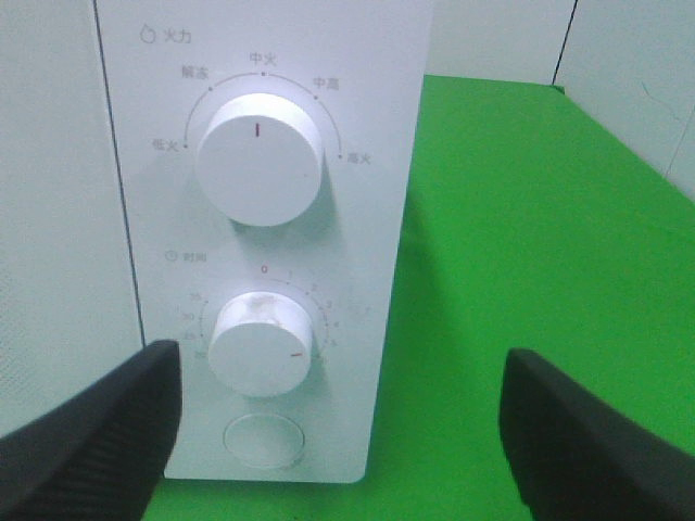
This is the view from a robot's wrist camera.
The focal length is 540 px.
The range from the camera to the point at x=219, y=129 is 15.3cm.
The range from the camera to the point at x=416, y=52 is 16.0cm.
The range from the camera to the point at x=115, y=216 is 18.3cm.
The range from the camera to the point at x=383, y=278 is 19.9cm.
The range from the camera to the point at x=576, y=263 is 47.6cm.
